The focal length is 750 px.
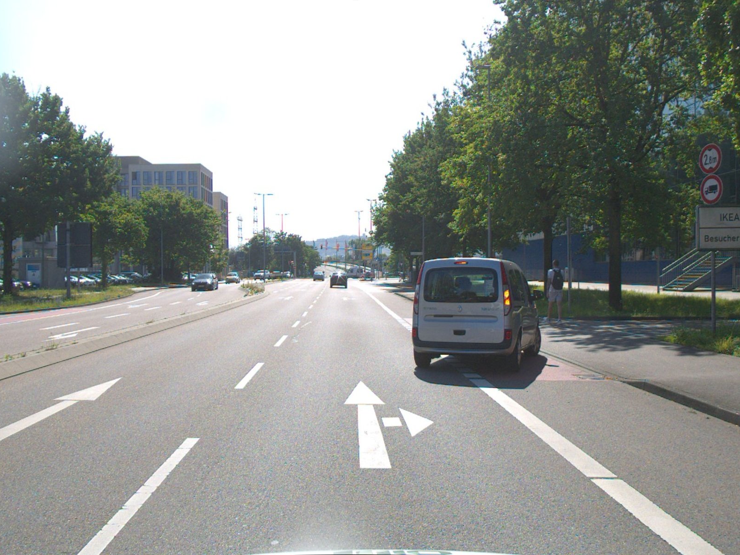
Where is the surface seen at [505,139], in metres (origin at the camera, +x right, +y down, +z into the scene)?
(6.11, -5.91, 33.80)

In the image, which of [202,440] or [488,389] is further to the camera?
[488,389]

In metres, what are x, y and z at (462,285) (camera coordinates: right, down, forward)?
(1.70, 0.13, 13.78)

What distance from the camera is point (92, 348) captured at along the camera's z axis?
46.8 feet

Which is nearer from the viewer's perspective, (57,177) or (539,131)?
(539,131)

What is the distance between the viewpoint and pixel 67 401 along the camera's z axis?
8734mm

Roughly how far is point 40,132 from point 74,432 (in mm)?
44532

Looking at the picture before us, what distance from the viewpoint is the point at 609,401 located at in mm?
9321

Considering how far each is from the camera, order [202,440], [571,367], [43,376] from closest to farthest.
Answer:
[202,440], [43,376], [571,367]

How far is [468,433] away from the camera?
24.0 feet

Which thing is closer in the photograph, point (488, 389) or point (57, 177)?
point (488, 389)

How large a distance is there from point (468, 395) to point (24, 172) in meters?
42.4

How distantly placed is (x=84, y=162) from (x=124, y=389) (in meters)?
42.2

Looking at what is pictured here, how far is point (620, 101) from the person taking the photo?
25.9 meters

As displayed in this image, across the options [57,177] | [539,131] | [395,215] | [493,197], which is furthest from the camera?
[395,215]

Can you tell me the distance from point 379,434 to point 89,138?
46.0 meters

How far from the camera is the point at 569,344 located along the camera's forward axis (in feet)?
53.8

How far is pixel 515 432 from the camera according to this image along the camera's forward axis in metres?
7.34

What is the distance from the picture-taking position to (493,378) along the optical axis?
36.9 ft

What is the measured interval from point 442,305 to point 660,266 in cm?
5098

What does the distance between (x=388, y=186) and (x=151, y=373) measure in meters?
67.1

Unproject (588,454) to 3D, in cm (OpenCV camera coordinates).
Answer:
(187, 145, 645)

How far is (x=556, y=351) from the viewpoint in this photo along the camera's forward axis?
50.2 ft
